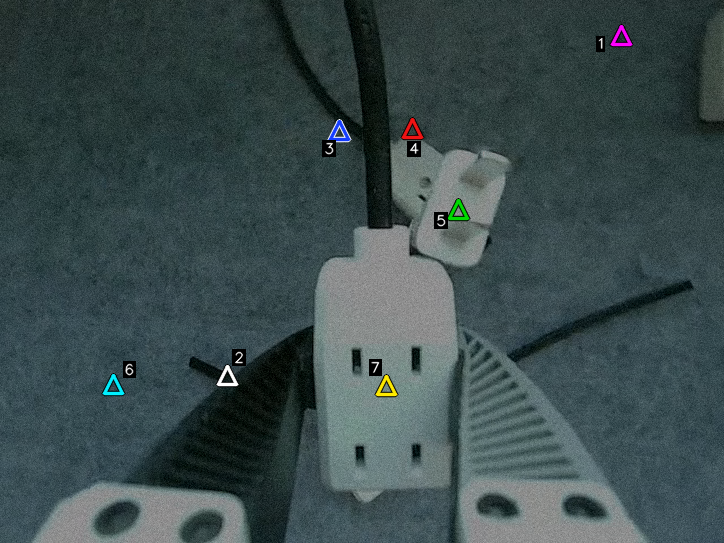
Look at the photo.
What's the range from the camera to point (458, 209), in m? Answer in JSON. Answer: {"estimate_m": 0.204}
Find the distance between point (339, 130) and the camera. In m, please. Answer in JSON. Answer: {"estimate_m": 0.263}
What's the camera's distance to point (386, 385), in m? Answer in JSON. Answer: {"estimate_m": 0.114}
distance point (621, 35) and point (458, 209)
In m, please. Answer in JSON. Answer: {"estimate_m": 0.133}
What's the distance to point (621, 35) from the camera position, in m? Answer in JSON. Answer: {"estimate_m": 0.249}
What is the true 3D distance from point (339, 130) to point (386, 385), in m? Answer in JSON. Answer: {"estimate_m": 0.179}
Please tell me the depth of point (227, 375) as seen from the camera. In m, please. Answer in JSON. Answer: {"estimate_m": 0.266}
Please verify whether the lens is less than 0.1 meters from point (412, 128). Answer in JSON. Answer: {"estimate": false}
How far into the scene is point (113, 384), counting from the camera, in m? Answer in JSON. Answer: {"estimate_m": 0.273}
